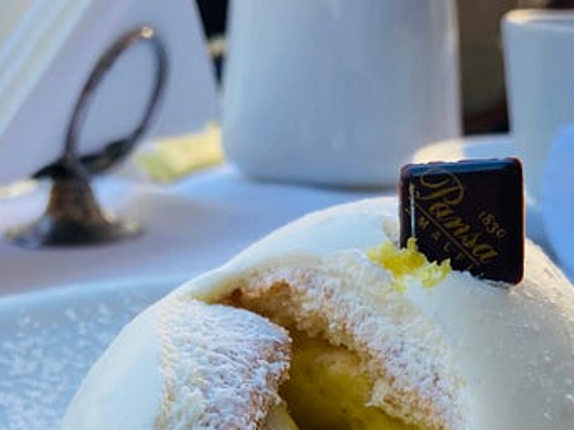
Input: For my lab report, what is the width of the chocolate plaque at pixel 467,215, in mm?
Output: 20 mm
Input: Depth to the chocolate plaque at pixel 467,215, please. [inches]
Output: Looks like 11.8 in.
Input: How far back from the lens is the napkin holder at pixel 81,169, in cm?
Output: Roughly 48.6 cm from the viewpoint.
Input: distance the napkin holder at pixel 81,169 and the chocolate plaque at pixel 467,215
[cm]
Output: Straight line: 20.9 cm.
